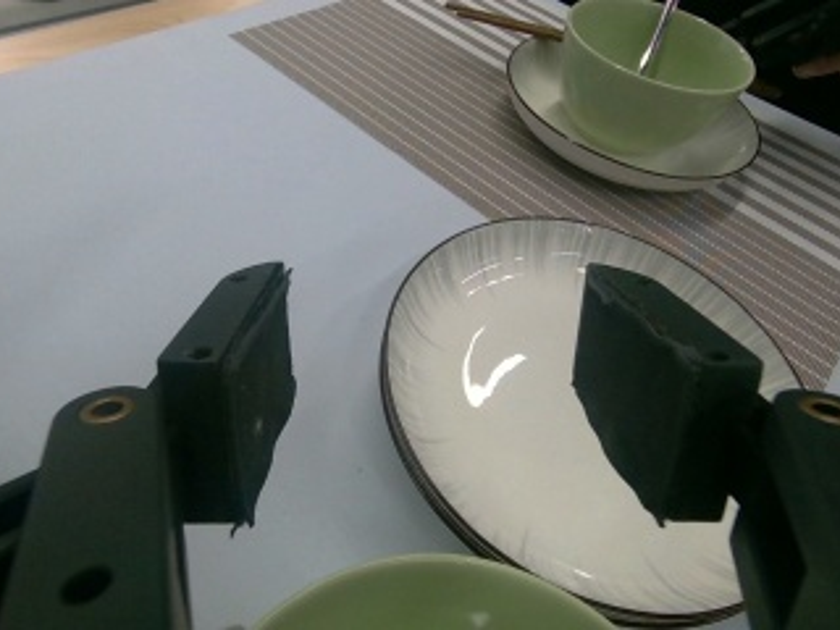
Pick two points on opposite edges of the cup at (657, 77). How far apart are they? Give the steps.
Real span ≈ 11.6 cm
Edges: (563, 77), (752, 77)
Apparent span = 752 - 563 = 189 px
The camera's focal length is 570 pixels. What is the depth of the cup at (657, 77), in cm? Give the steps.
Distance from the camera = focal length × real span / apparent span = 570 × 11.6 / 189 = 35.0 cm
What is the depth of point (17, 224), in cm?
28.6
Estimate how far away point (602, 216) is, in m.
0.356
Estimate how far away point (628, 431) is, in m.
0.092
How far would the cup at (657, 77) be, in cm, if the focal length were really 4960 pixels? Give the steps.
Distance from the camera = focal length × real span / apparent span = 4960 × 11.6 / 189 = 304.4 cm
